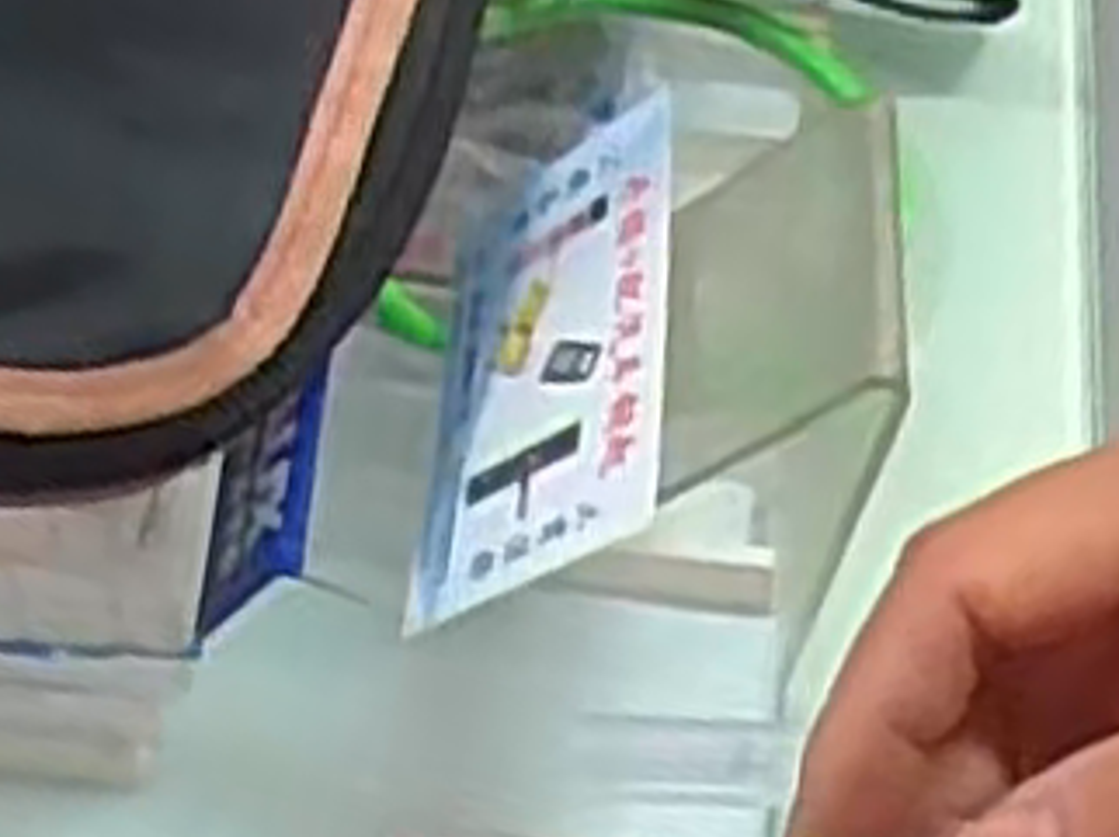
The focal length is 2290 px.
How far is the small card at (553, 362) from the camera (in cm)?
38.0
